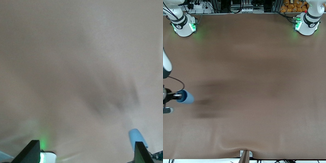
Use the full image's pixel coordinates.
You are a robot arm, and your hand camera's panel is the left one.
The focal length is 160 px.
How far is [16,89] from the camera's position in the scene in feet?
2.376

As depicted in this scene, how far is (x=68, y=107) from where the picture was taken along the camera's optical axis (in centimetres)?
84.7

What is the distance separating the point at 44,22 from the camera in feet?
1.806

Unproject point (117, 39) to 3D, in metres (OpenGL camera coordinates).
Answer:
(0.140, 0.163, -0.621)

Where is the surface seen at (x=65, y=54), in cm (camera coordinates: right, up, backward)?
(-6.0, 10.4, -63.8)

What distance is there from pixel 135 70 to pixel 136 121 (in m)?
0.448

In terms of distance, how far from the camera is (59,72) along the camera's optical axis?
2.263ft

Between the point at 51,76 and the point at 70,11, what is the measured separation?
28.0 cm

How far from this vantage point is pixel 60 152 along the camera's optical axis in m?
1.166

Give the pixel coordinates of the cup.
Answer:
(137,138)

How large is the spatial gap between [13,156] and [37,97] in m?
0.601

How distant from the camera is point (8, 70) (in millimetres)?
655

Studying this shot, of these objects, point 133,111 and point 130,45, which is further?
point 133,111

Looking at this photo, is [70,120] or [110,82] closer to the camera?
[110,82]

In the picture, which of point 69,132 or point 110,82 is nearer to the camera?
point 110,82

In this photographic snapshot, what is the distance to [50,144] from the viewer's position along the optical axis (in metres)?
1.069

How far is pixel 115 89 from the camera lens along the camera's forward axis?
80.7cm

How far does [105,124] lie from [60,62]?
547 mm
